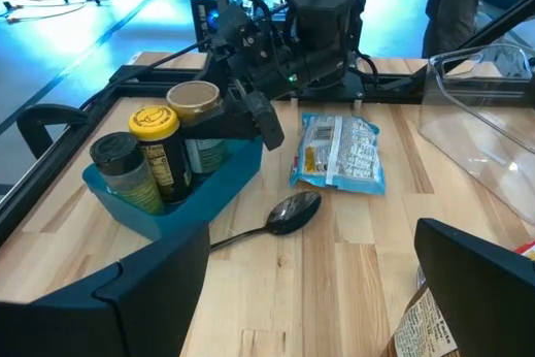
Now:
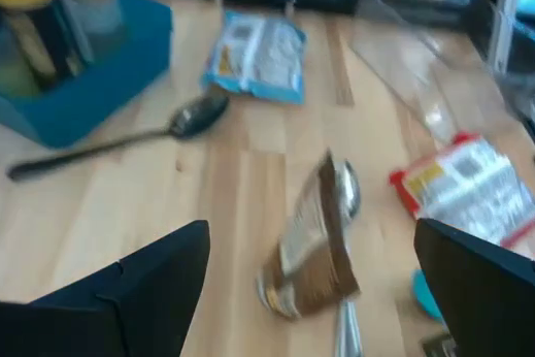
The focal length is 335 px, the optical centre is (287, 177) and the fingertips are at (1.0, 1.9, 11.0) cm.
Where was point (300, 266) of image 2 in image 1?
out of view
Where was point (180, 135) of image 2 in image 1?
[278, 232]
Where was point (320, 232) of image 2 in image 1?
[446, 341]
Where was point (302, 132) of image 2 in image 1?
[388, 222]
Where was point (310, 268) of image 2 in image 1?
out of view
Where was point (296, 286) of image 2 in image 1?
out of view
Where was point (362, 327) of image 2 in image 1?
out of view
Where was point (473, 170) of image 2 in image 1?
out of view
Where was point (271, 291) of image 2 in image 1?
out of view
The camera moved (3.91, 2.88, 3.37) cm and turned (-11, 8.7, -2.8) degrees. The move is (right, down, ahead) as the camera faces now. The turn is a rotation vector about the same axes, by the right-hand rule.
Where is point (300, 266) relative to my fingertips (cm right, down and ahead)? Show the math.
Same point in image 1: out of view, so can't triangulate
Depth by eye: about 20.2 cm
Right of the camera = (x - centre x) * depth / focal length = (300 - 287) * 20.2 / 335 = 0.8 cm
Down from the camera = (y - centre y) * depth / focal length = (266 - 177) * 20.2 / 335 = 5.4 cm
From the fingertips = (right, down, depth) - fingertips = (0.8, 5.4, 20.2) - (1.0, 1.9, 11.0) = (-0.2, 3.5, 9.2) cm
If I closed now, would that point be between the fingertips? no
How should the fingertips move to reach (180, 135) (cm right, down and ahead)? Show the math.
Same point in image 1: (278, 232)
Lens distortion: small
Without the rotation = (278, 232) rotated by (11, -8.7, 2.8) degrees = (226, 166)
Disparity in x = 226 - 180 = 46 px
Pixels from centre = 226 - 287 = -61 px
Depth = (focal length * move right - pixels from centre * move ahead) / disparity = (335 * 3.91 - (-61) * 3.37) / 46 = (1309.85 - (-205.57)) / 46 = 1515.42 / 46 = 32.9 cm
Right of the camera = (x - centre x) * depth / focal length = (180 - 287) * 32.9 / 335 = -10.5 cm
Down from the camera = (y - centre y) * depth / focal length = (135 - 177) * 32.9 / 335 = -4.1 cm
From the fingertips = (right, down, depth) - fingertips = (-10.5, -4.1, 32.9) - (1.0, 1.9, 11.0) = (-11.5, -6.0, 21.9) cm
If I closed now, would that point be between the fingertips? no
